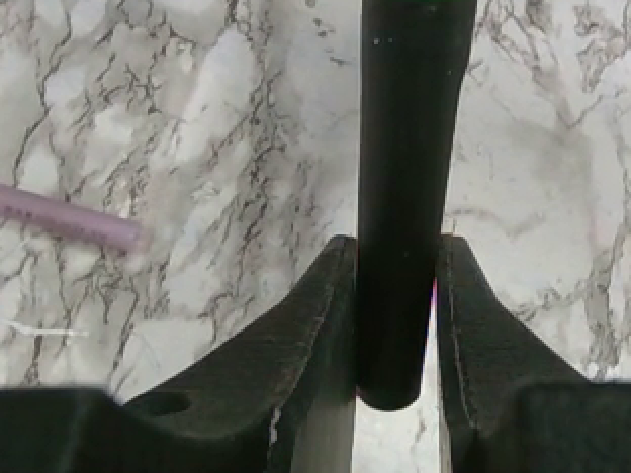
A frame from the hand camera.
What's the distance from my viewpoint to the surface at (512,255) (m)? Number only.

0.37

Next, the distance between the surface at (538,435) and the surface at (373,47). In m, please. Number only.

0.08

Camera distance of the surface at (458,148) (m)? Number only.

0.39

